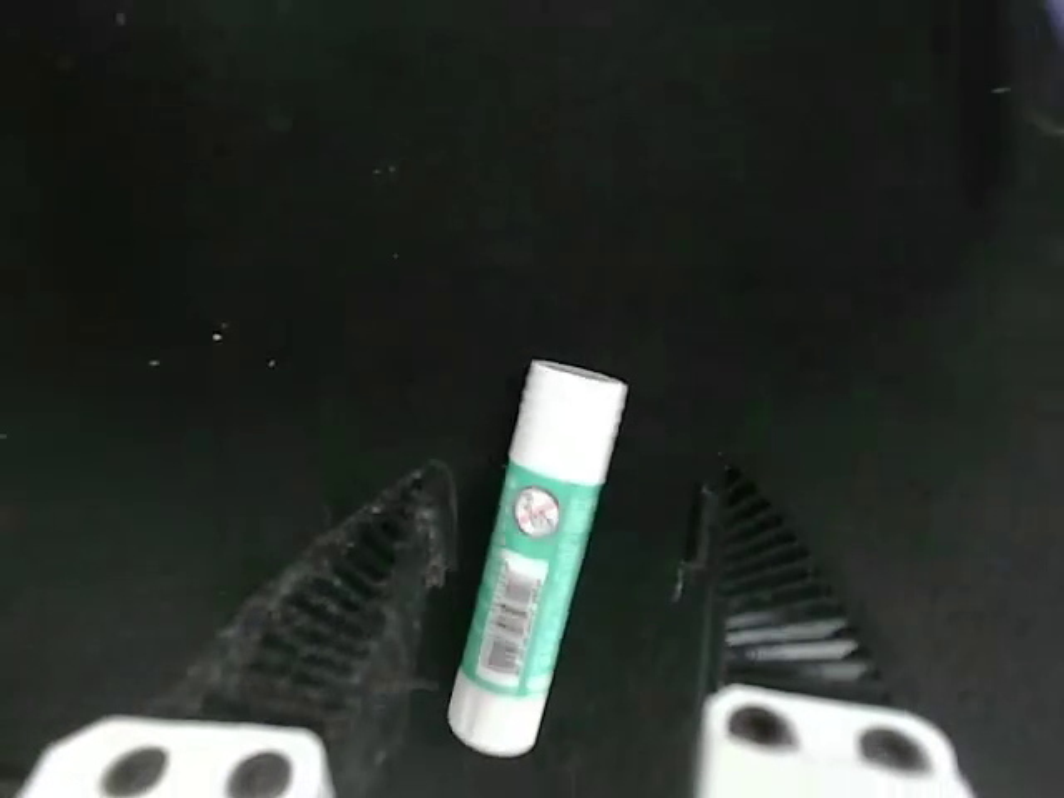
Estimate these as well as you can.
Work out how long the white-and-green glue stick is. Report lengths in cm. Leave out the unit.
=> 8.7
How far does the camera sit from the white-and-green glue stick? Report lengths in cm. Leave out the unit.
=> 15.5
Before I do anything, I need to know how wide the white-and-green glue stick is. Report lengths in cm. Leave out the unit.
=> 2.0
